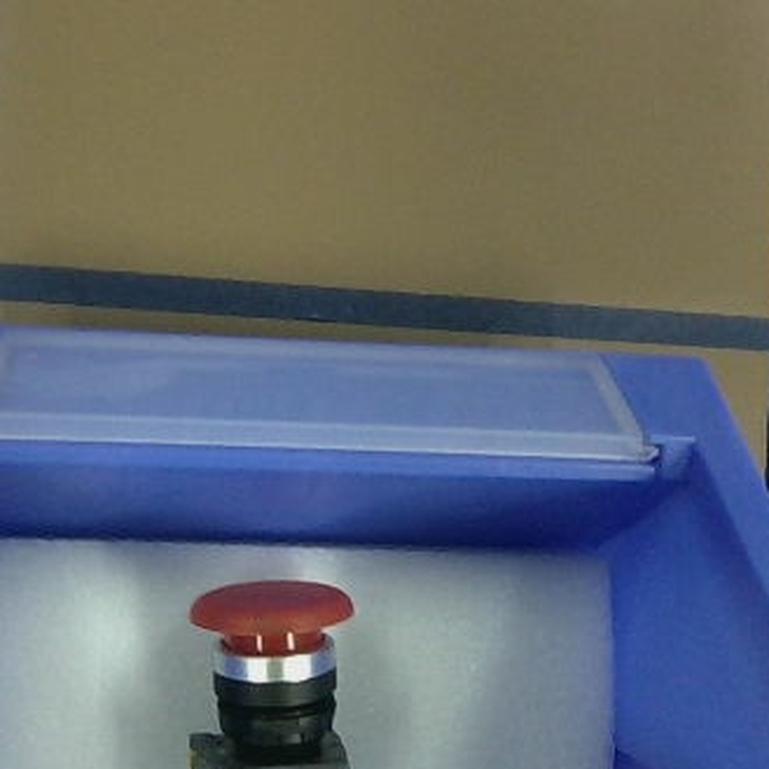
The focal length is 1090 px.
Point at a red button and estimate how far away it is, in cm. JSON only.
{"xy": [276, 615], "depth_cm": 24.7}
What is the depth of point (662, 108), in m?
0.319
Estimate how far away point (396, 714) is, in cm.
28.2
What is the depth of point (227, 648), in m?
0.251
